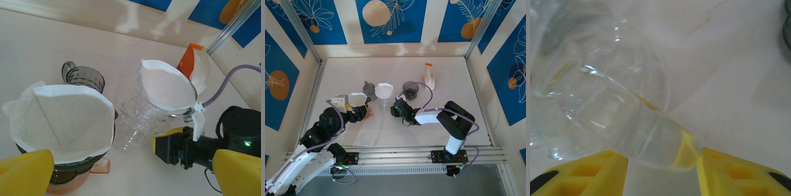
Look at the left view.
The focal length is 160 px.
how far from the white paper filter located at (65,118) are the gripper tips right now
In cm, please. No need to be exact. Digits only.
14
